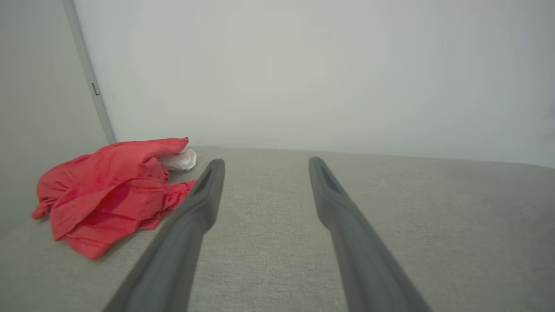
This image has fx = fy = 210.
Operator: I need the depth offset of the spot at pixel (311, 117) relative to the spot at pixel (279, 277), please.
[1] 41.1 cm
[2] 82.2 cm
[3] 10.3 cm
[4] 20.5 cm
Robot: 1
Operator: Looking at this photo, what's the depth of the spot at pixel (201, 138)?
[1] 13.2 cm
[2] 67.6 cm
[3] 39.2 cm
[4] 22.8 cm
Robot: 2
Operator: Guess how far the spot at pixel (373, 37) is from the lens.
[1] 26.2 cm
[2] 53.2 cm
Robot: 2
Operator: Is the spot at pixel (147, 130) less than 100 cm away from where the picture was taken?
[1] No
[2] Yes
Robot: 2
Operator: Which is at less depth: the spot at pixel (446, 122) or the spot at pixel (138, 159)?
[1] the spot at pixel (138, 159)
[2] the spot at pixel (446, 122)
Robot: 1
